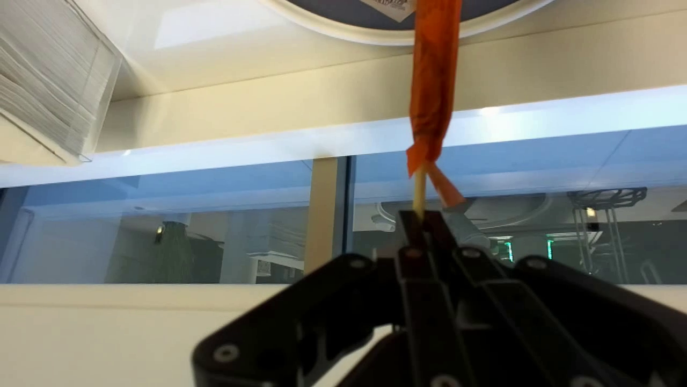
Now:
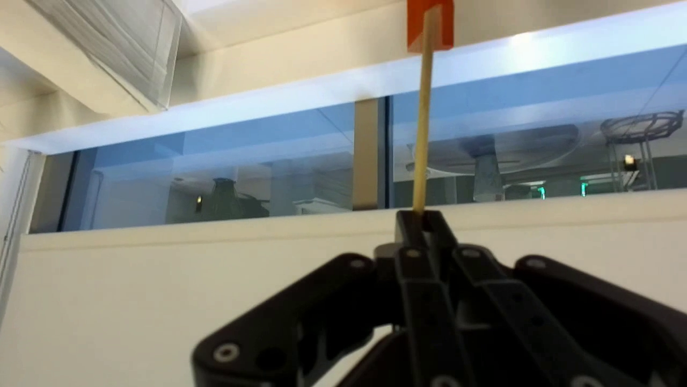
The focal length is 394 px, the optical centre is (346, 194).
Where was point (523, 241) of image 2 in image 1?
hidden
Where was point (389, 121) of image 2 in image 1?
[350, 180]
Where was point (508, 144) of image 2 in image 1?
[475, 205]
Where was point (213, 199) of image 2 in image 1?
[162, 243]
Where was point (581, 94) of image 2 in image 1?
[550, 166]
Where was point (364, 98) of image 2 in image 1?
[323, 156]
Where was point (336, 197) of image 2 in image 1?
[294, 251]
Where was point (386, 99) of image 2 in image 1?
[348, 158]
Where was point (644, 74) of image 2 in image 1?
[613, 151]
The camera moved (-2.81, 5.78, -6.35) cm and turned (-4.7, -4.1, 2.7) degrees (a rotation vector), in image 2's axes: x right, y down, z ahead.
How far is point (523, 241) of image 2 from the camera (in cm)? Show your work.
Same point in image 1: hidden, so can't triangulate
Depth: about 53.7 cm
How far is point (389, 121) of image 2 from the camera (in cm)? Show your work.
Same point in image 1: (350, 180)
Lens distortion: small
Without the rotation = (350, 180) rotated by (4.7, 4.1, -2.7) degrees = (377, 147)
Shift in y = 147 - 121 = 26 px
Pixels from centre = 147 - 194 = -47 px
Depth = (focal length * move down - pixels from centre * move ahead) / shift = (394 * 5.78 - (-47) * (-6.35)) / 26 = (2277.32 - 298.45) / 26 = 1978.87 / 26 = 76.1 cm
